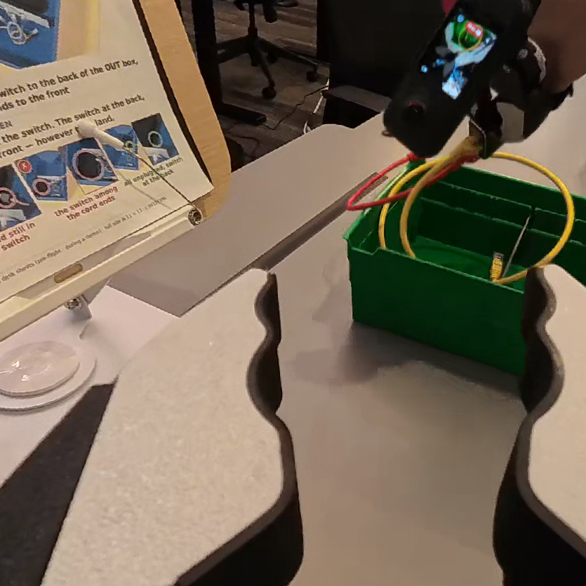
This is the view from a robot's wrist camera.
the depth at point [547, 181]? I'd estimate 900 mm.
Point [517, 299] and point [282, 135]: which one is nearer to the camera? Point [517, 299] is nearer.
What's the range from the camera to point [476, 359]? 517 mm.
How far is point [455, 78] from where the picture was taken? Estimated at 343 mm.
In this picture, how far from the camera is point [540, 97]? Approximately 369 mm.
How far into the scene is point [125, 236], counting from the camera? 422 mm, roughly.
